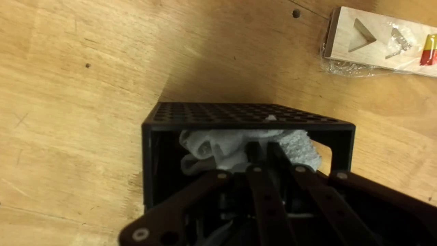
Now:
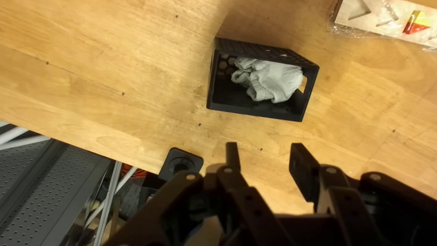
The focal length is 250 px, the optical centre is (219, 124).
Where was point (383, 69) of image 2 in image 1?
[400, 116]
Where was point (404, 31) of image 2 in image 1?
[423, 62]
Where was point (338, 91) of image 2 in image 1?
hidden
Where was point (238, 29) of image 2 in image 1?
[191, 78]
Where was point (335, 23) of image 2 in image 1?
[330, 58]
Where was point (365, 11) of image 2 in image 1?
[366, 40]
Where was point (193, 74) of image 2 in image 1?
[125, 155]
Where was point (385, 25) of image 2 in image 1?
[397, 55]
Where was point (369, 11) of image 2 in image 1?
[373, 38]
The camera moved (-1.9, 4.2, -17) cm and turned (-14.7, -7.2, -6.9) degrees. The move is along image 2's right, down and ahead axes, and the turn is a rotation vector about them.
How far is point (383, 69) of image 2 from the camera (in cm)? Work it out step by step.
In image 1: (400, 116)
Lens distortion: small
Without the rotation = (400, 116) rotated by (14.7, 7.2, 6.9) degrees = (464, 73)
Parallax in x = 464 − 383 = 81 px
Pixels from centre = 464 − 219 = 245 px
Depth = (focal length × move right − pixels from centre × move ahead) ÷ parallax = (250 × (-1.9) − 245 × (-17)) ÷ 81 = (-475 − (-4165)) ÷ 81 = 3690 ÷ 81 = 45.6 cm
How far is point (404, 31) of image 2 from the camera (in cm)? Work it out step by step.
In image 1: (423, 62)
Lens distortion: small
Without the rotation = (423, 62) rotated by (14.7, 7.2, 6.9) degrees = (519, 8)
Parallax in x = 519 − 404 = 115 px
Pixels from centre = 519 − 219 = 300 px
Depth = (focal length × move right − pixels from centre × move ahead) ÷ parallax = (250 × (-1.9) − 300 × (-17)) ÷ 115 = (-475 − (-5100)) ÷ 115 = 4625 ÷ 115 = 40.2 cm
